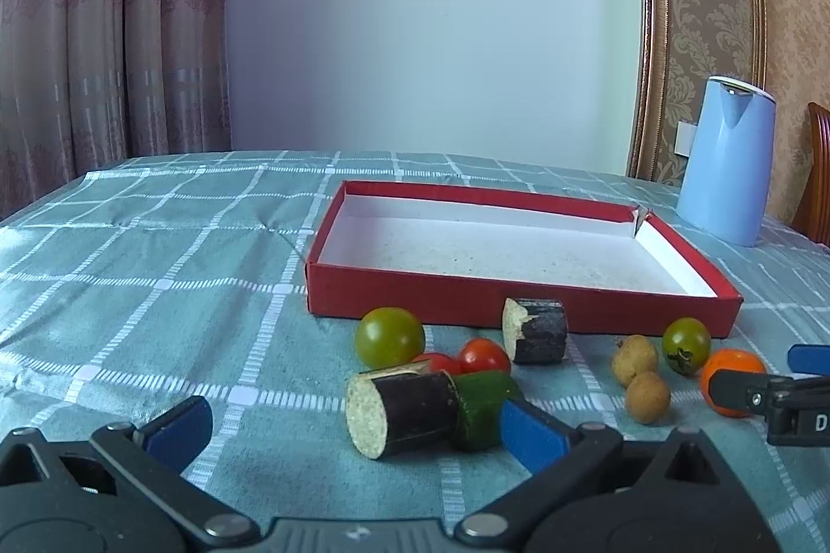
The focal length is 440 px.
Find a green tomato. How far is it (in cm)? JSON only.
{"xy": [390, 336], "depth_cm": 20.7}
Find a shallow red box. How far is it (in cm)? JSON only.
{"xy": [439, 251], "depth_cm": 34.3}
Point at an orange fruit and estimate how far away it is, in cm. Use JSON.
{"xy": [726, 355], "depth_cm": 17.9}
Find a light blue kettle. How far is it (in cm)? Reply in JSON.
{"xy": [723, 196], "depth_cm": 43.8}
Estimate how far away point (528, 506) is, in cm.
6.4
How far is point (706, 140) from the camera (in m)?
0.45
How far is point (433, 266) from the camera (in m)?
0.32
